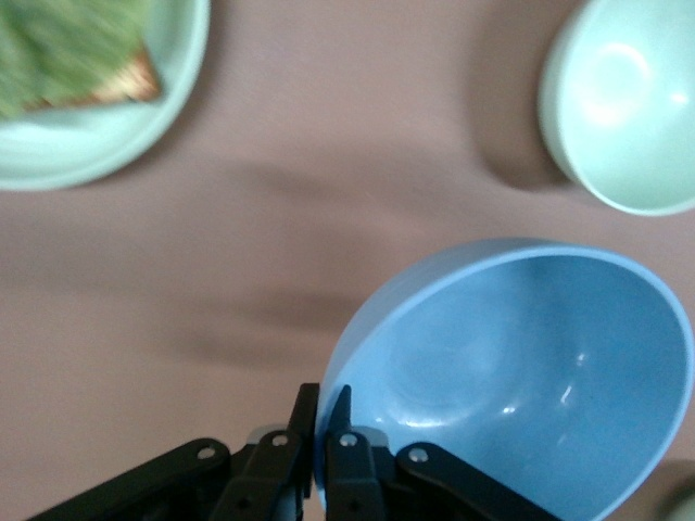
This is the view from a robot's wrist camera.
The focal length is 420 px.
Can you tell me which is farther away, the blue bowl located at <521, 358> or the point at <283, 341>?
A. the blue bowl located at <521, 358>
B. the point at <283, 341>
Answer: B
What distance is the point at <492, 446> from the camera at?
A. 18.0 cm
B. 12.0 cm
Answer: A
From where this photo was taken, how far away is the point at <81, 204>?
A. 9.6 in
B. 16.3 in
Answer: A
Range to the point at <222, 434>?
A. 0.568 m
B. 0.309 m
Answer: B
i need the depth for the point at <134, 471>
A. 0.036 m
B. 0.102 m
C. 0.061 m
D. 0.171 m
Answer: B
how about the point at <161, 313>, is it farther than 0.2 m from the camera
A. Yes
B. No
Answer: A
